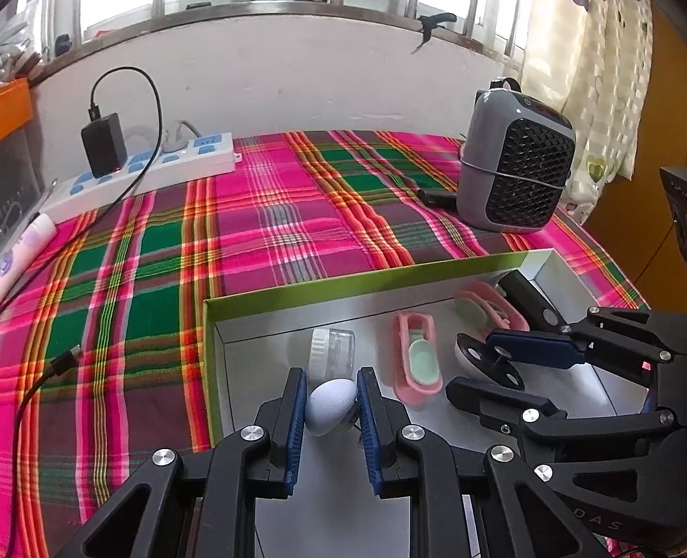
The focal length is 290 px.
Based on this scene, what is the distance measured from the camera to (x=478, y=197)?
0.722ft

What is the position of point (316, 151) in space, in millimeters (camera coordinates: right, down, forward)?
(-32, -160, 340)

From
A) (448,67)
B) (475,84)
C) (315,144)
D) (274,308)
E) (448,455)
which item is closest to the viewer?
(448,455)

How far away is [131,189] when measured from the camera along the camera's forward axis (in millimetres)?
241

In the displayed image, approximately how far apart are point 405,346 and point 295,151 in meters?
0.290

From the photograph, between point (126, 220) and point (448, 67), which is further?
point (448, 67)

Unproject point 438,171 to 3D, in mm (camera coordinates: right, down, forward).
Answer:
(121, -138, 341)

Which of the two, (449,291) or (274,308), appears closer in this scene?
(274,308)

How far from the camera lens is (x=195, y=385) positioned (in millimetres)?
124

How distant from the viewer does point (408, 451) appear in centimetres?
7.0

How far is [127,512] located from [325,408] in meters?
0.078

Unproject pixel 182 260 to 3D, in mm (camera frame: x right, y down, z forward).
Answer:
(-112, -15, 183)

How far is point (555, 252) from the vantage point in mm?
183

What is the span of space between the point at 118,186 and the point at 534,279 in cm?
40.5

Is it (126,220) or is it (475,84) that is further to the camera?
(475,84)

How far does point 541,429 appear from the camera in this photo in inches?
3.08

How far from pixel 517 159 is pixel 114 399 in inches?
12.40

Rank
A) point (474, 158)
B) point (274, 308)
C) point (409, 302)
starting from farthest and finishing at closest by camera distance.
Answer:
1. point (474, 158)
2. point (409, 302)
3. point (274, 308)

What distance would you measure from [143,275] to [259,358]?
0.111m

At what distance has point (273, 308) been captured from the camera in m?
0.134

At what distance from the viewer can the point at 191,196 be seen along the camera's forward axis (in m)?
0.243

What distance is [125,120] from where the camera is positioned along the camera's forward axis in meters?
0.312

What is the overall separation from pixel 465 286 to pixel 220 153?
0.847ft
